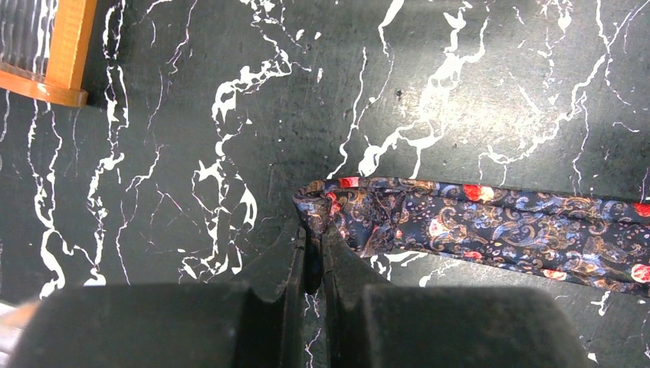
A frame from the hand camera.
Depth reading at the point at (605,267)? In m, please.
Answer: 0.181 m
Depth reading at the point at (161,49)? In m, please.
Answer: 0.229 m
Depth reading at the point at (467,278)? In m, please.
Answer: 0.207 m
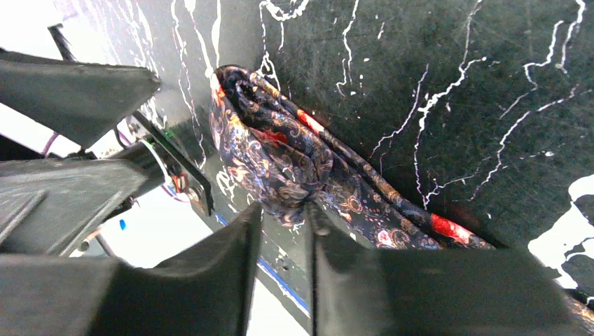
Depth reading at the point at (465,246)? In m, please.
Answer: 0.127 m
Depth reading at the point at (511,199)? In m, please.
Answer: 0.108 m
Depth reading at the point at (353,43)? In m, please.
Answer: 0.122 m
